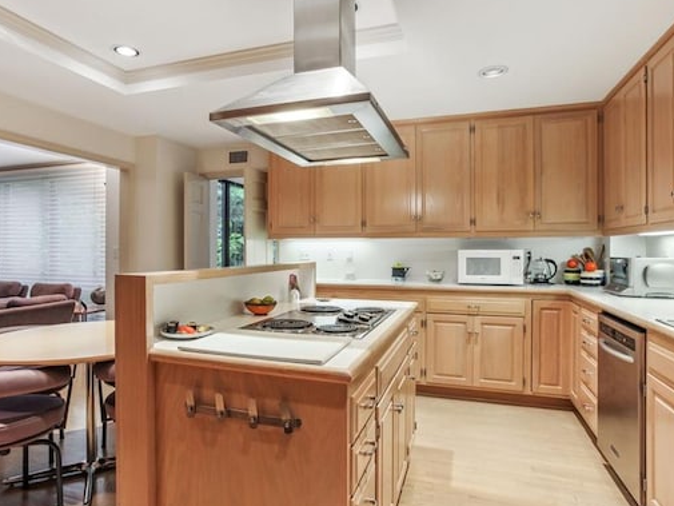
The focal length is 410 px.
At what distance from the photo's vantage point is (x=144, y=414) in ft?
4.77

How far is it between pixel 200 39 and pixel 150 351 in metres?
2.02

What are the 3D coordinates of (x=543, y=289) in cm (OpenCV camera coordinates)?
(169, 29, 351)

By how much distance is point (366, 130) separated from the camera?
5.92 ft

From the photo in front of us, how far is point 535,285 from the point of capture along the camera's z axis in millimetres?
3828

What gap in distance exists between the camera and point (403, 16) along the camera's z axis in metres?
2.21

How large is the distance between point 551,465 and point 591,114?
277cm

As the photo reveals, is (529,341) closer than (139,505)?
No

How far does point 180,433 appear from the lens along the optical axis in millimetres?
1461

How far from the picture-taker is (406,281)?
424cm

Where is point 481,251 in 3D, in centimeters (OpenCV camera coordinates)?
(130, -2, 383)

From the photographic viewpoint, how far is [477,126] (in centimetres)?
382

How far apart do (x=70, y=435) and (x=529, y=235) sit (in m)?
3.97

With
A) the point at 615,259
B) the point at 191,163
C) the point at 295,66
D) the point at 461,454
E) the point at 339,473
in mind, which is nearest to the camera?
the point at 339,473

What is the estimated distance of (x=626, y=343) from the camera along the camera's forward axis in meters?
2.22

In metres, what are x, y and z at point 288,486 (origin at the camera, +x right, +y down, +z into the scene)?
(-0.16, 0.74, 1.33)

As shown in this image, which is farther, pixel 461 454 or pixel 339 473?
pixel 461 454

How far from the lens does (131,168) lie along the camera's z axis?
4437 mm

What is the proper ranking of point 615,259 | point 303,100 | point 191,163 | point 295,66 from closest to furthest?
point 303,100 → point 295,66 → point 615,259 → point 191,163

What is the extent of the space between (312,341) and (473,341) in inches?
94.1

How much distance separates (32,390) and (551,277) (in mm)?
4053

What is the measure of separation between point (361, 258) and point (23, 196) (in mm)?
5554

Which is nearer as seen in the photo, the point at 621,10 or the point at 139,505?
the point at 139,505
